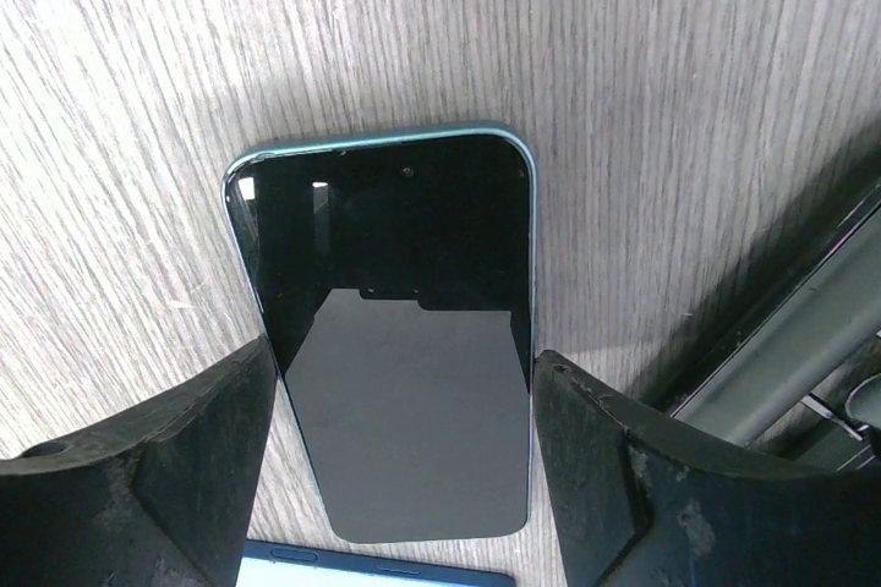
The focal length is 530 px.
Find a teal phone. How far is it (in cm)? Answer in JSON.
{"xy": [379, 220], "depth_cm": 12.2}
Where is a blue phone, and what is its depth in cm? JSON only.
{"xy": [275, 563], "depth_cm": 20.0}
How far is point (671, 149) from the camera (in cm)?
12.5
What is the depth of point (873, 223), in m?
0.116
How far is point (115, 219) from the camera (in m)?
0.130
